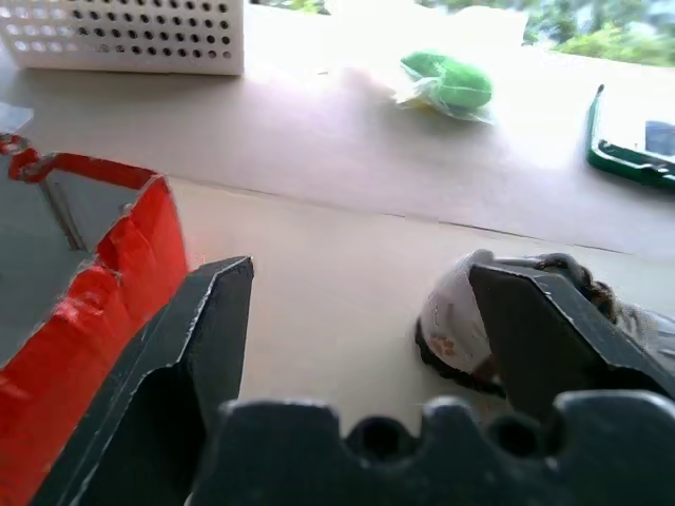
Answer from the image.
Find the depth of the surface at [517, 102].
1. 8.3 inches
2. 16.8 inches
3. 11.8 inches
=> 2.
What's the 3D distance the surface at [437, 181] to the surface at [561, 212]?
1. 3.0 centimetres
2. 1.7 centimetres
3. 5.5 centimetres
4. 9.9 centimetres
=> 4.
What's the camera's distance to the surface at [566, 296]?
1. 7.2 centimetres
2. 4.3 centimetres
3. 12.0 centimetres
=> 1.
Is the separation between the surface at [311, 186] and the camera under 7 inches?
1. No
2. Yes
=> 1.
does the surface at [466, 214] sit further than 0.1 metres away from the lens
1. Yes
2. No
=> 1.
